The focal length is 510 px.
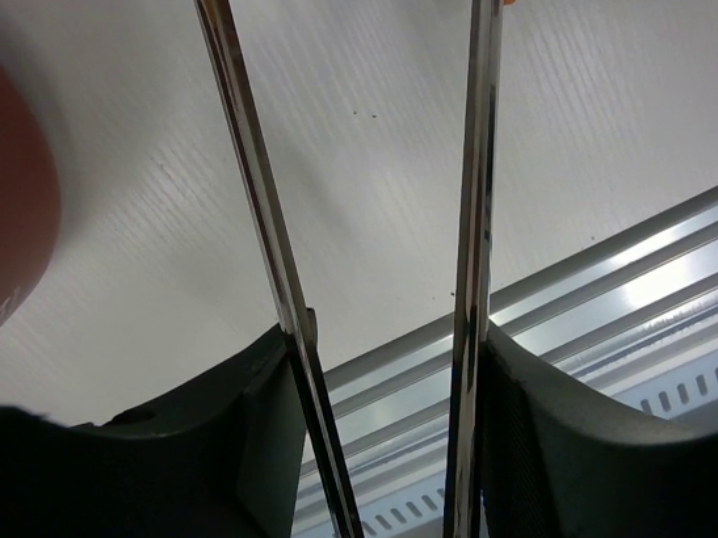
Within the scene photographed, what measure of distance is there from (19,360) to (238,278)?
4.71 inches

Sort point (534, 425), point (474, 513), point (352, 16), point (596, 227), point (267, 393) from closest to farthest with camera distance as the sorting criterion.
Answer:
point (534, 425) < point (267, 393) < point (474, 513) < point (352, 16) < point (596, 227)

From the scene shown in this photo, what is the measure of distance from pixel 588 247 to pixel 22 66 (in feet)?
0.817

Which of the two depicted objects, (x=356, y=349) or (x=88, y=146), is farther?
(x=356, y=349)

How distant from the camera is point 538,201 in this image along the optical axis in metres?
0.228

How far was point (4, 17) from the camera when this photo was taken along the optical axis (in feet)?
0.603

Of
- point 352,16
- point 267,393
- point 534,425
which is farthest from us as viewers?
point 352,16

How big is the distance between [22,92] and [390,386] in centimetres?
21.0

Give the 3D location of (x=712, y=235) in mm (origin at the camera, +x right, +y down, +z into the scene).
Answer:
(172, -16, 240)

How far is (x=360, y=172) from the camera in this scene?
0.218m

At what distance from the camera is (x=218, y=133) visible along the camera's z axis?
207 mm

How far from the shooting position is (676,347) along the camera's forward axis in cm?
27.1

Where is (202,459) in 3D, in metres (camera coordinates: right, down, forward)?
(-0.019, 0.024, 0.065)

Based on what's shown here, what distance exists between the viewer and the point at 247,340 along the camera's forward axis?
0.259 meters

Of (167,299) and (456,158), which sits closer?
(456,158)

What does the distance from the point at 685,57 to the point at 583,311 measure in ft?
0.411

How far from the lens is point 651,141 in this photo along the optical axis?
0.216 m

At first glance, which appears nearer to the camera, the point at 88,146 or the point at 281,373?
the point at 281,373

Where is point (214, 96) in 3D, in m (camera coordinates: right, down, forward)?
(-0.056, -0.067, 0.200)

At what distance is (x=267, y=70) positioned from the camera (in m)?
0.196

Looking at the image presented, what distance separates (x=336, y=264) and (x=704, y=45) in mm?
179

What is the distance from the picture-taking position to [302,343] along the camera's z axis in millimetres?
129

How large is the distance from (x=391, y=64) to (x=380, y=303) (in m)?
0.111
